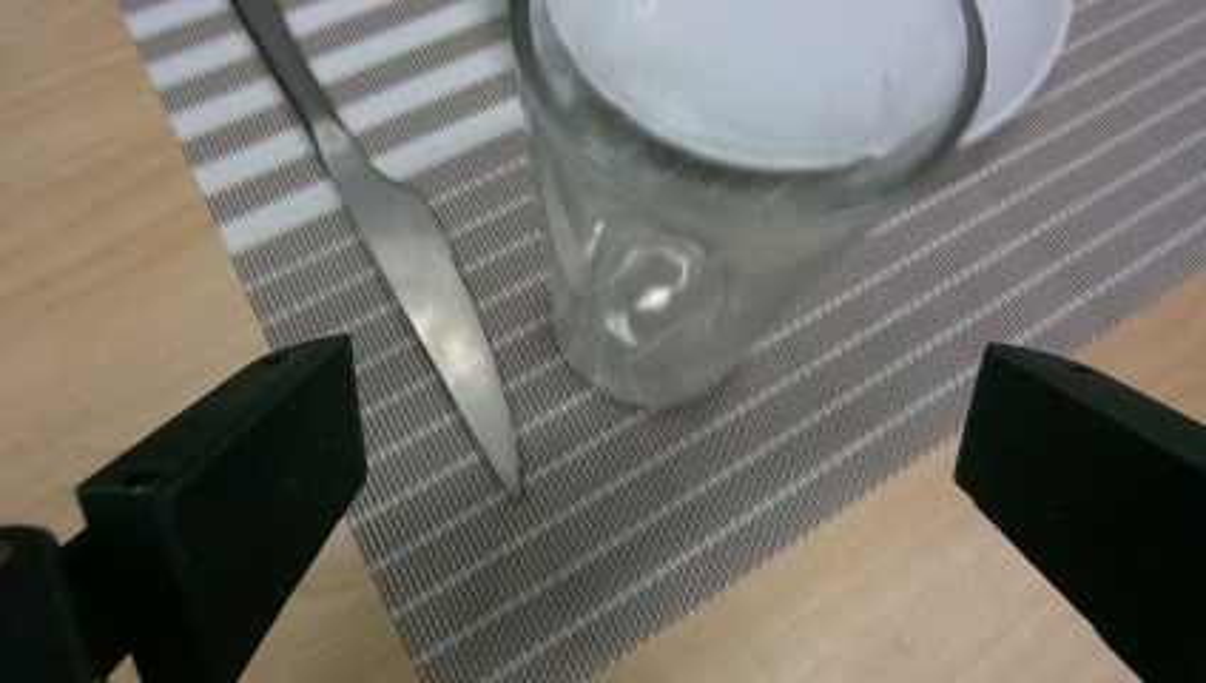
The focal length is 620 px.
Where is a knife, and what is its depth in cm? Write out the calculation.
Pixel: (430, 271)
Endpoints: (370, 250), (432, 215)
Apparent size = sqrt((432 - 370)**2 + (250 - 215)**2) = 71 px
True size ~ 2.1 cm
Depth = focal length * true size / apparent size = 620 * 2.1 / 71 = 18.3 cm
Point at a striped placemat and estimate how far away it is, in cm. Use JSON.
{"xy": [797, 470], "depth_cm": 17.2}
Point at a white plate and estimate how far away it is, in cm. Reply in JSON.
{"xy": [1014, 58], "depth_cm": 20.3}
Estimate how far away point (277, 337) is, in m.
0.178
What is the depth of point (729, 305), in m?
0.102
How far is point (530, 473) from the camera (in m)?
0.169
